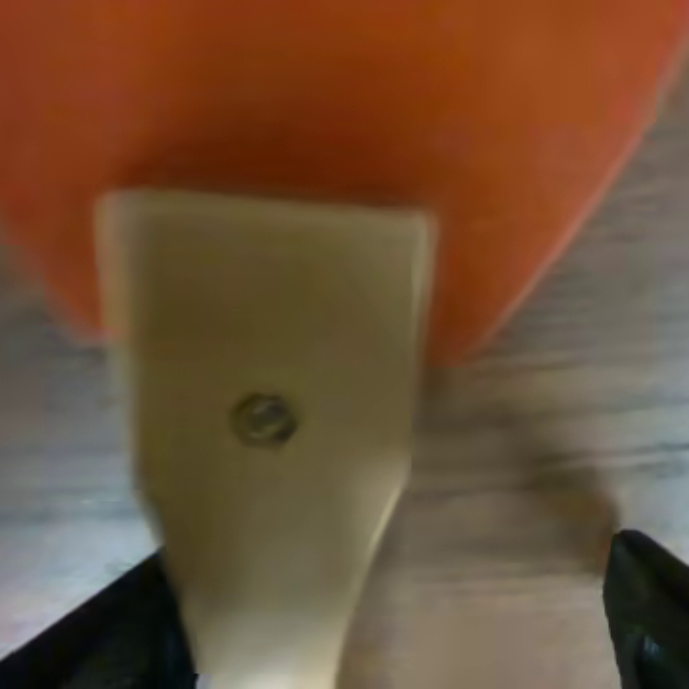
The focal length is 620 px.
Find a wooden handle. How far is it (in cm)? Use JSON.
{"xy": [265, 289], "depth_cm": 6.2}
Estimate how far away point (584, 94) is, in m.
0.07
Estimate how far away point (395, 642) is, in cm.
10.5
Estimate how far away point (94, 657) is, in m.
0.06
